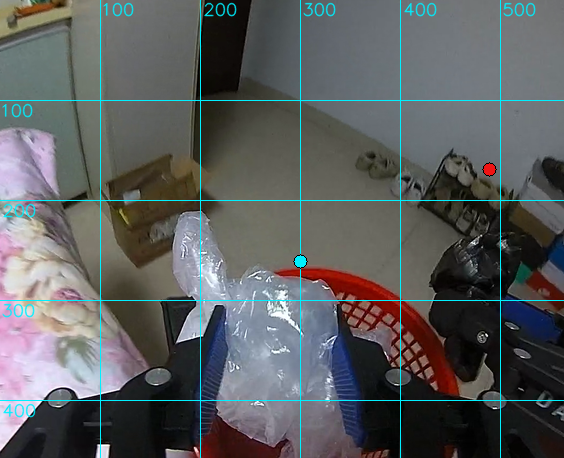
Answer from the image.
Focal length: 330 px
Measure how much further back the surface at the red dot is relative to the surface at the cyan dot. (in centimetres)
About 27.3 centimeters.
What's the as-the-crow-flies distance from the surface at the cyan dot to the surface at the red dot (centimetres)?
About 113.0 centimeters.
